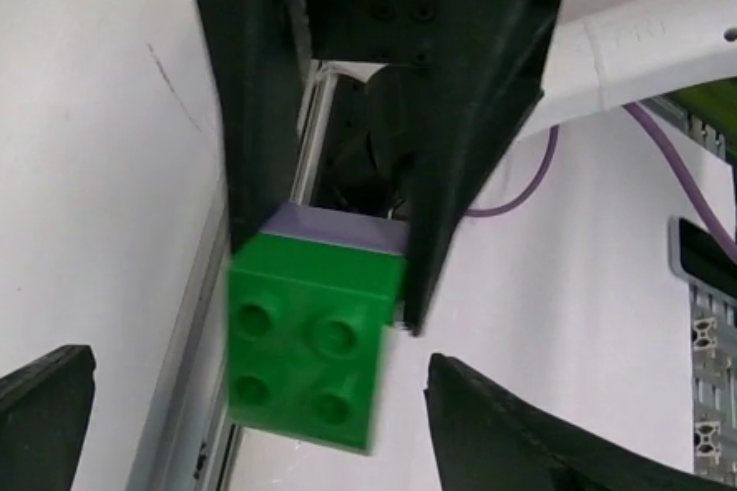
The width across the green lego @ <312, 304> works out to 3.0 cm.
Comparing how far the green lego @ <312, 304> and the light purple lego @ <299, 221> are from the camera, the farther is the light purple lego.
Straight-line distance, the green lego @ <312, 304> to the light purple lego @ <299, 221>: 2.8 cm.
